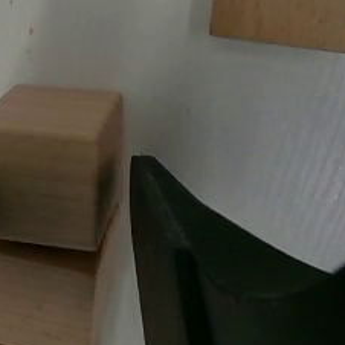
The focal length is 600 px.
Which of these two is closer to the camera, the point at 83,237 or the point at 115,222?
the point at 83,237

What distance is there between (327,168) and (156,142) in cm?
4.3

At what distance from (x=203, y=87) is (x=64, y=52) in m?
0.037

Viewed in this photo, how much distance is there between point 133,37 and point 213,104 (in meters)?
0.026

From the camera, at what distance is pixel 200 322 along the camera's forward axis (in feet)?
0.242

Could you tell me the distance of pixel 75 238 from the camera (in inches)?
5.32

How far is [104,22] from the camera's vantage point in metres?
0.146

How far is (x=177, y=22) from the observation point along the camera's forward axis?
5.69 inches

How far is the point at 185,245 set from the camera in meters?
0.091

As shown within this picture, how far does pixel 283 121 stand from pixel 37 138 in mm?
62

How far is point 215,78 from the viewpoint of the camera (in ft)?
0.491

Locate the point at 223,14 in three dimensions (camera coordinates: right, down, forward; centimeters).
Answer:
(1.1, -3.5, 13.1)

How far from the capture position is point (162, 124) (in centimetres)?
15.7

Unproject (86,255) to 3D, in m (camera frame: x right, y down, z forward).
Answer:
(-0.021, 0.020, 0.144)

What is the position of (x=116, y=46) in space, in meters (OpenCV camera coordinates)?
(-0.014, -0.032, 0.149)

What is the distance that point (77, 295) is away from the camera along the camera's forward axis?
144 mm

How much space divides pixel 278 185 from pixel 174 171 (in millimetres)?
27

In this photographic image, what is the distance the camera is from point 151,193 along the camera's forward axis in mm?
119
